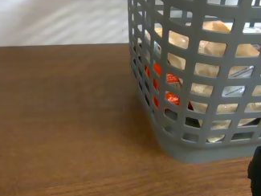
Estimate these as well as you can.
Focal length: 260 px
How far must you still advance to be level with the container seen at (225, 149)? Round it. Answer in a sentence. Depth-wise, along the approach, the container seen at (225, 149) lies in front of the fingers by 0.18 m.
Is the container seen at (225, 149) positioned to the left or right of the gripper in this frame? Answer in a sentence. The side of the gripper that the container seen at (225, 149) is on is the right.
